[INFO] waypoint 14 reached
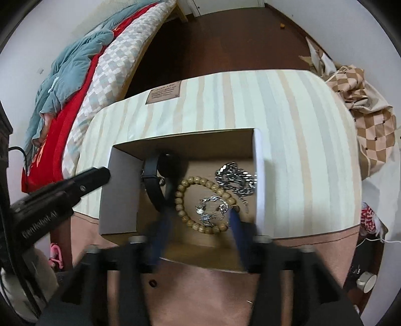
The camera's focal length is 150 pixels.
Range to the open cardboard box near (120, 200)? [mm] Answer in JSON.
{"value_mm": 189}
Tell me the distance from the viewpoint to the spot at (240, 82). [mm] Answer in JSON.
{"value_mm": 219}
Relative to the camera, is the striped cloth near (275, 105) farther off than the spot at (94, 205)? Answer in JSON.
{"value": false}
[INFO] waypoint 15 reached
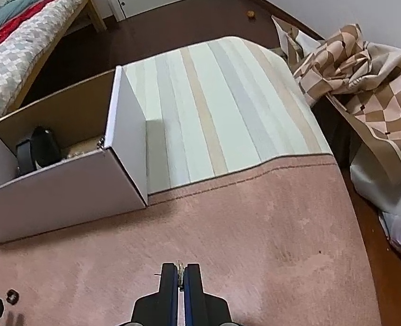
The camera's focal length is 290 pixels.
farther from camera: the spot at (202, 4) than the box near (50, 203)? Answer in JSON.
{"value": true}
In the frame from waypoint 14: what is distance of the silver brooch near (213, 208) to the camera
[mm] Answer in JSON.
{"value_mm": 186}
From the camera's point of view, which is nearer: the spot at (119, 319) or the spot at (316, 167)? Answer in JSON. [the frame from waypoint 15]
{"value": "spot at (119, 319)"}
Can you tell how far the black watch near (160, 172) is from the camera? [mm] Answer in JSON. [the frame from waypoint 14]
{"value_mm": 177}
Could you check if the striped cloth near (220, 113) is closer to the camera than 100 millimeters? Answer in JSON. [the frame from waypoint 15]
{"value": false}
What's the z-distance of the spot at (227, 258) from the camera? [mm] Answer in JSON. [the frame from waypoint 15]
{"value_mm": 188}
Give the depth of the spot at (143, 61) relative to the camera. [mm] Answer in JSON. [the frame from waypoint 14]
{"value_mm": 1174}
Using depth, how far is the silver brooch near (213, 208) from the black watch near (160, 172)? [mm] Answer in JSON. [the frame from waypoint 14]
{"value_mm": 77}
